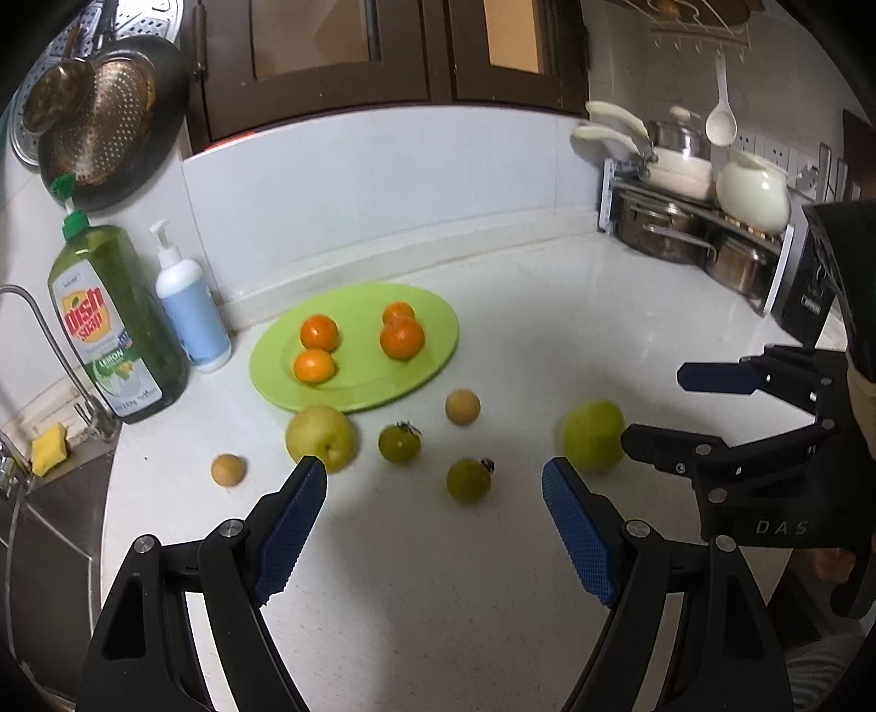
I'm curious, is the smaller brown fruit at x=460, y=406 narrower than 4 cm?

Yes

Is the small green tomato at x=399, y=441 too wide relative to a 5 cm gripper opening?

No

